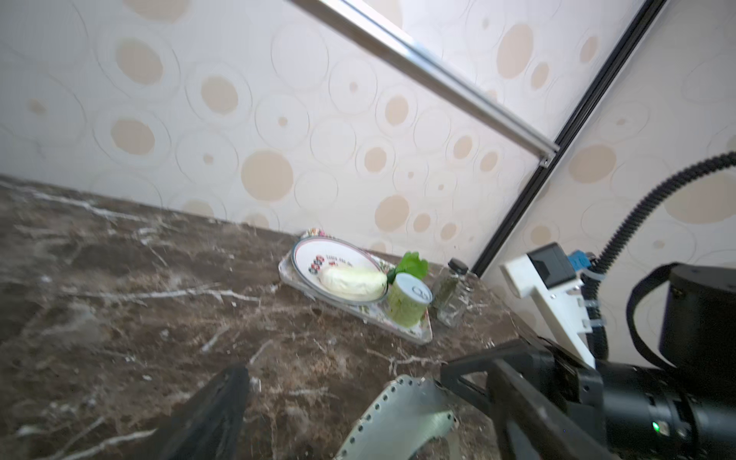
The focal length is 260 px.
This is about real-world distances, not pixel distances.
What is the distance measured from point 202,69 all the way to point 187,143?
12.3 cm

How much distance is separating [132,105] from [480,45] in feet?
2.247

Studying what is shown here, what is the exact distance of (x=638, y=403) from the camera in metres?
0.175

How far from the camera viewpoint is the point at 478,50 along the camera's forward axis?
577 millimetres

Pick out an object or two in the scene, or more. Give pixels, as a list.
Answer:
- ring (398, 418)

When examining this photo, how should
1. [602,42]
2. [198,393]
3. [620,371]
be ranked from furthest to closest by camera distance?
1. [602,42]
2. [620,371]
3. [198,393]

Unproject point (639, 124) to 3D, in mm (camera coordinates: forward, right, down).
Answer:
(652, 698, -251)

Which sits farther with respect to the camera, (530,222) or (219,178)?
(530,222)

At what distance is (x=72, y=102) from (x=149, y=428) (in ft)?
1.542

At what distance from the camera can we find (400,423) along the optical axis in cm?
21.4

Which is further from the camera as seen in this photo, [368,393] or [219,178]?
[219,178]

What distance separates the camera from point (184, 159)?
483mm

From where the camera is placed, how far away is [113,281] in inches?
12.20

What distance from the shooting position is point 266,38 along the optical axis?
0.443 meters

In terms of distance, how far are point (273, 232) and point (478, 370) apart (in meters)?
0.459

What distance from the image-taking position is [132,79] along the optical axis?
409 mm

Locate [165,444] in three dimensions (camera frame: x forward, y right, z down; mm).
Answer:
(60, -47, 47)

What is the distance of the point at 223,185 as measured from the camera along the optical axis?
20.72 inches
